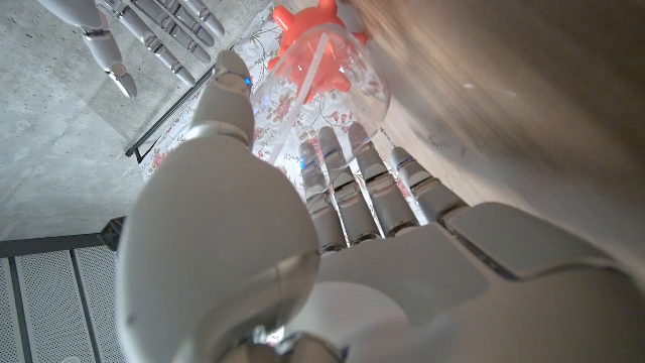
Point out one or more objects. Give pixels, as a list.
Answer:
- clear bottle (338, 75)

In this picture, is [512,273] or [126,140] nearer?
[512,273]

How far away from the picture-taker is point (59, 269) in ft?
3.761

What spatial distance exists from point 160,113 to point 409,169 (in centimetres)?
112.5

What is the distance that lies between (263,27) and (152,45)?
598mm

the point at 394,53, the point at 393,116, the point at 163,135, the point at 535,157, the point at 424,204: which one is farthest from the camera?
the point at 163,135

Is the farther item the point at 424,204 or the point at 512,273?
the point at 424,204

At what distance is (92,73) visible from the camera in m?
0.721

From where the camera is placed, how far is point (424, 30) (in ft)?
0.297

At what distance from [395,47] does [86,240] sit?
1844 mm

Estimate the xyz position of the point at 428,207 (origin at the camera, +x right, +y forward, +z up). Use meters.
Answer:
(0.050, 0.100, -0.008)

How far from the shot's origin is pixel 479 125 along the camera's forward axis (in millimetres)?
97

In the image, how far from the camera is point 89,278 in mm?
1207

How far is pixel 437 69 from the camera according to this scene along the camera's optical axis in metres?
0.099

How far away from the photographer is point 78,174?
98.5 centimetres

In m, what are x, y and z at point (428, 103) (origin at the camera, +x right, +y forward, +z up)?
(0.065, 0.130, 0.045)

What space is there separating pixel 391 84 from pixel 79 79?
101.0cm

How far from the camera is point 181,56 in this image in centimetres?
82.0
